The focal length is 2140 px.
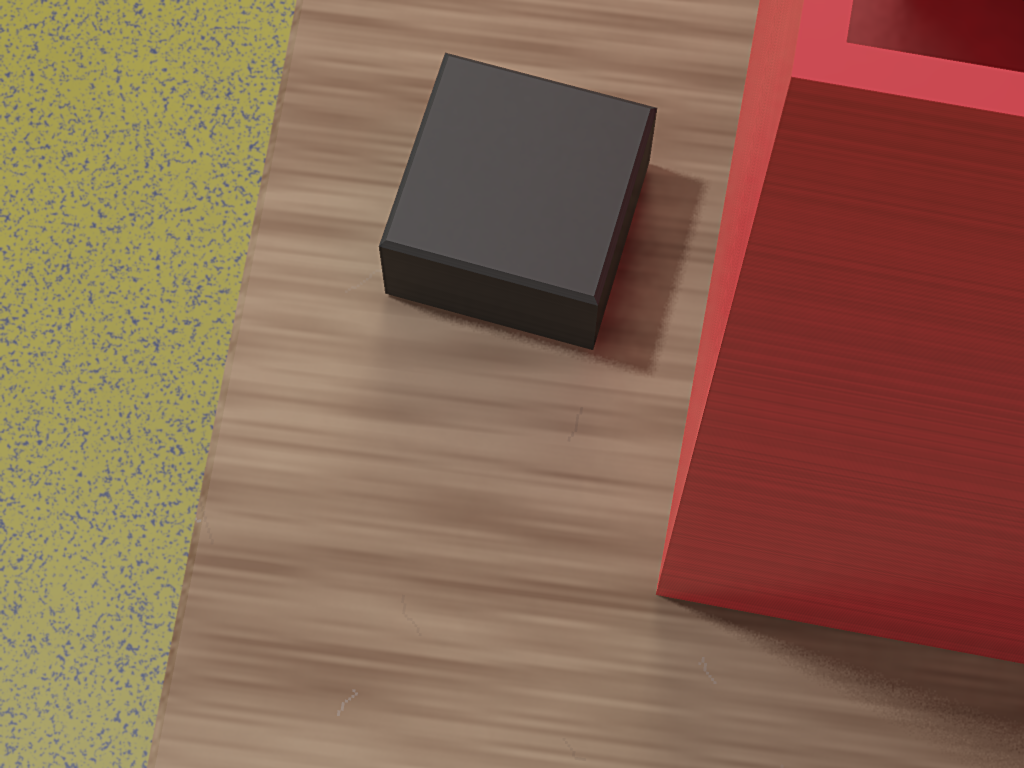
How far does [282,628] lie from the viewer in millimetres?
433

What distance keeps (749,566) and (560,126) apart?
10.2 cm

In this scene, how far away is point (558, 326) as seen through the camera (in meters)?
0.445

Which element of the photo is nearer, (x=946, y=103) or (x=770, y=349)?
(x=946, y=103)

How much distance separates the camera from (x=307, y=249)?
462 millimetres

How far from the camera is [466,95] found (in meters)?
0.444

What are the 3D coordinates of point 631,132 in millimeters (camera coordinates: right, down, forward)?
(25, -52, 441)

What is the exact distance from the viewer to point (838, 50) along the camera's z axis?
0.230 m

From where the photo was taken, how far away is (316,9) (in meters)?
0.482

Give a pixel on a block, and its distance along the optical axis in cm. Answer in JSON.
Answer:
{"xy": [517, 200], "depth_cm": 43.6}

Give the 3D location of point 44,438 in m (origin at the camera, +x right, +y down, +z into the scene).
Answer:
(-0.313, 0.037, 1.432)

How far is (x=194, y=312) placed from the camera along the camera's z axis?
4.802 ft

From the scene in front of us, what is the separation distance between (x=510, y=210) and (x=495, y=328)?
3.1 centimetres

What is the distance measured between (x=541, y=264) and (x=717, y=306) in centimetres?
7.5

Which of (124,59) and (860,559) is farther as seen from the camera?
(124,59)

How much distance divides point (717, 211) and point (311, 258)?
0.089 meters

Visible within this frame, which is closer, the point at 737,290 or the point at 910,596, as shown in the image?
the point at 737,290

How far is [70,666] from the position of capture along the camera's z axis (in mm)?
1378
